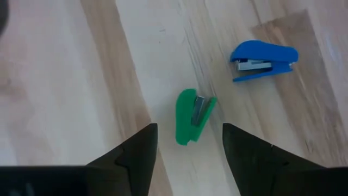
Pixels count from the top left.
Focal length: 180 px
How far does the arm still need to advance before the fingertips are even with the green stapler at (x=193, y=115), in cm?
1.4 centimetres
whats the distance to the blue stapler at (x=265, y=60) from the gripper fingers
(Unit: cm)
6.5 centimetres
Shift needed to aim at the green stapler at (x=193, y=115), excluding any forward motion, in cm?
right by 0.3 centimetres / up by 0.4 centimetres
